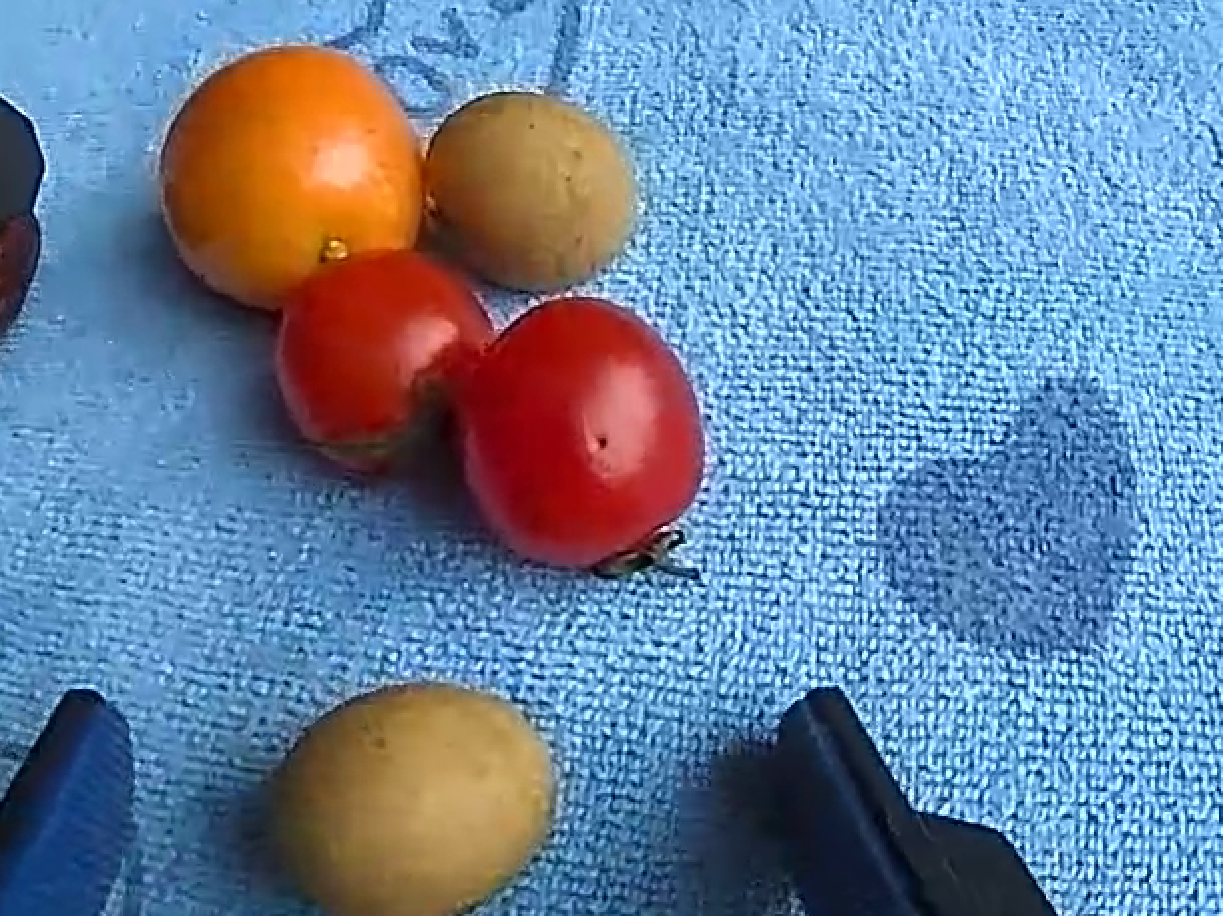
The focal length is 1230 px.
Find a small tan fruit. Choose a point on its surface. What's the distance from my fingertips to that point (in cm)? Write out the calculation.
Where the fingertips would meet: pixel (451, 739), depth ≈ 12.9 cm
Small tan fruit: pixel (417, 801), depth ≈ 10.8 cm
Forward = object depth − fingertip depth = 10.8 − 12.9 = -2.1 cm
Right of the fingertips ≈ -0.3 cm
Down from the fingertips ≈ 0.0 cm
Distance = √(forward² + right² + down²) = √((-2.1)² + (-0.3)² + 0.0²) = 2.1 cm
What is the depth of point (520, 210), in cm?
15.8
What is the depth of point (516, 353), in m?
0.13
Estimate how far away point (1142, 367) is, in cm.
13.5
